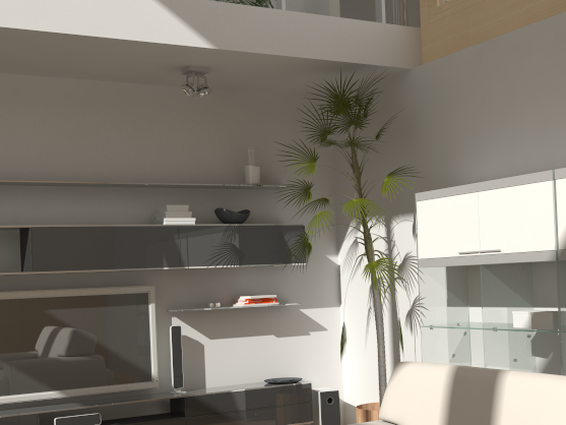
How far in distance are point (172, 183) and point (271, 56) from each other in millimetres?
1198

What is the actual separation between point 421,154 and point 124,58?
211 cm

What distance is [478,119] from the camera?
19.0ft

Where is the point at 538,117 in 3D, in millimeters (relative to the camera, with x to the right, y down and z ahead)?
(1512, -563, 5323)

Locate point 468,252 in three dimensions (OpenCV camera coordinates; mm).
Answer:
(1093, 235, 5245)

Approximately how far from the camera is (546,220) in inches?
185

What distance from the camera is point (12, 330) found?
19.6 ft

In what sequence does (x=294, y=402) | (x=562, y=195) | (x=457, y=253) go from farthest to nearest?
(x=294, y=402) > (x=457, y=253) > (x=562, y=195)

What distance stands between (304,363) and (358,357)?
43 centimetres

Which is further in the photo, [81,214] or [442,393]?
[81,214]

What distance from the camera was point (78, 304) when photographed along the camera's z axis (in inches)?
244

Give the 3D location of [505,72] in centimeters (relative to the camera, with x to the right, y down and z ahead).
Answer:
(138, -86, 558)

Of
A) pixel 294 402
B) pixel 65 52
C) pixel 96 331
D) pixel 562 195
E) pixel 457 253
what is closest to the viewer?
pixel 562 195

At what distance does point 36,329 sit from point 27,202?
0.86m

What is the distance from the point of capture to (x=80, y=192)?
6.37m

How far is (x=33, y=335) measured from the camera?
6043mm

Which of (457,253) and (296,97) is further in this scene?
(296,97)

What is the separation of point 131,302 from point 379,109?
7.60 feet

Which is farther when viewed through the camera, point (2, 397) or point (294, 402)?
point (294, 402)

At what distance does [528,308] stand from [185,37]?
266 centimetres

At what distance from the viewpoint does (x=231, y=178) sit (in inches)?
273

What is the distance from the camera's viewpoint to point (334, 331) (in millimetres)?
7240

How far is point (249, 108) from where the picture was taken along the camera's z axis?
23.1ft
